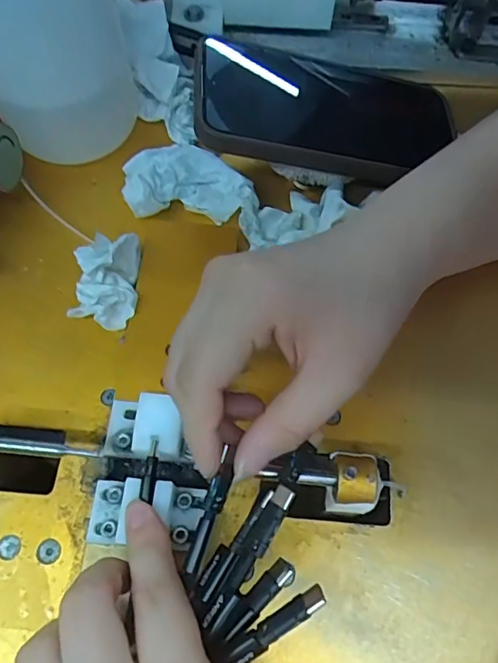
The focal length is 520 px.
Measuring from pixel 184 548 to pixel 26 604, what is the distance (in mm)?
72

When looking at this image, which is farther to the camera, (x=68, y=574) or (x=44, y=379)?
(x=44, y=379)

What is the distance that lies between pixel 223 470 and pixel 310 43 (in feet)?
0.962

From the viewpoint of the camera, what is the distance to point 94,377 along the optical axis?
26.7 centimetres

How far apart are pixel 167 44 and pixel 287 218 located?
13.8cm

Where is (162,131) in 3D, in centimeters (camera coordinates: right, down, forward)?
(-5.5, -12.7, 33.1)

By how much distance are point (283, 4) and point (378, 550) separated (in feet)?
1.061

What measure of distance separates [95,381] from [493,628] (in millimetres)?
212

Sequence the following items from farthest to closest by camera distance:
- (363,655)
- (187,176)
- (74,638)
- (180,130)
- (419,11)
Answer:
(419,11) > (180,130) > (187,176) > (363,655) > (74,638)

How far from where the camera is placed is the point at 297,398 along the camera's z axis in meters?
0.184

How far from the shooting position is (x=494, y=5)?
0.342 meters

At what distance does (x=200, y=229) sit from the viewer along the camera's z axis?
29.3cm

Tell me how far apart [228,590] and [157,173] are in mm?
216

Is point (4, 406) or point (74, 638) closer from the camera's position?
point (74, 638)

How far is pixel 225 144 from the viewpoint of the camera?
27.3cm

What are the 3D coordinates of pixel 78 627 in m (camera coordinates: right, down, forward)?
(-0.053, 0.092, 0.162)

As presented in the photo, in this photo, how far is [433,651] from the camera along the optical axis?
0.216m

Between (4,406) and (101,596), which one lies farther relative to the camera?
(4,406)

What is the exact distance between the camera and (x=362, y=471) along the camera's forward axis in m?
0.204

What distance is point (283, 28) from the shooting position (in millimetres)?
344

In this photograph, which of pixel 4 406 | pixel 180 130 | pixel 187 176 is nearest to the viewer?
pixel 4 406

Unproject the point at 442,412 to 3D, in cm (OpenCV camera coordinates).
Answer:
(9.6, 4.0, 25.9)

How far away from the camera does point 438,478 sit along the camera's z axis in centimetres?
24.8
